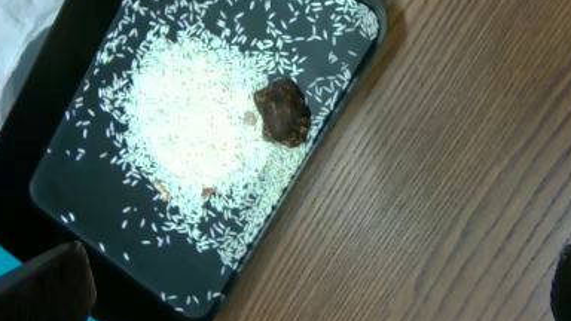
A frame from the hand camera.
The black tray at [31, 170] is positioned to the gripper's left.
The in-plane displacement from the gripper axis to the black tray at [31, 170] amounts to 215 mm to the left and 128 mm down.
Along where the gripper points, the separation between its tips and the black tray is 225 mm.
